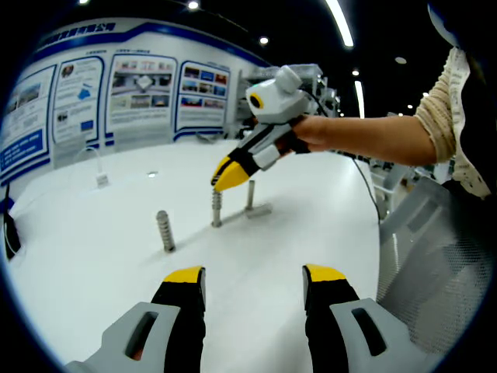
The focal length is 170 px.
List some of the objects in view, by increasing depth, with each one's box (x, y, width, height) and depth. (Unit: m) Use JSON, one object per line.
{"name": "metal cylinder", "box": [156, 211, 19, 41], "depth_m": 0.168}
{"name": "metal cylinder", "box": [212, 190, 10, 38], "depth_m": 0.236}
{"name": "metal cylinder", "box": [245, 180, 10, 31], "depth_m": 0.312}
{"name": "poster board", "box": [105, 54, 72, 82], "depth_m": 1.396}
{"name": "poster board", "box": [175, 61, 55, 71], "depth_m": 2.109}

